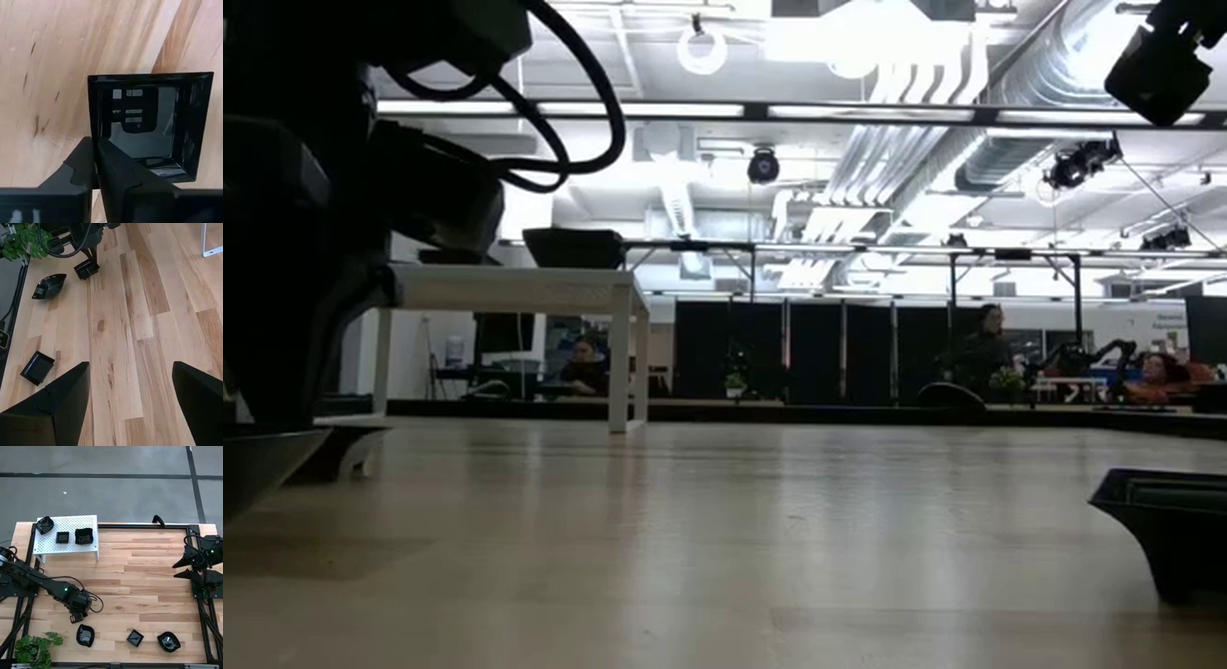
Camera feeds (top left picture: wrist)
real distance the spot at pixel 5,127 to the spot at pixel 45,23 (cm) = 5.9
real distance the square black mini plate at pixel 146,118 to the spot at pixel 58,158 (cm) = 5.6
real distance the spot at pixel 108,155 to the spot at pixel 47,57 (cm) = 5.8
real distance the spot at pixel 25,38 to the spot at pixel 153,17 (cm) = 6.6
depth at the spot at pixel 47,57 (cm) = 9.9
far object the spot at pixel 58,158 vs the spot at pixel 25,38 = spot at pixel 58,158
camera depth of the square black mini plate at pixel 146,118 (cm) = 11.4
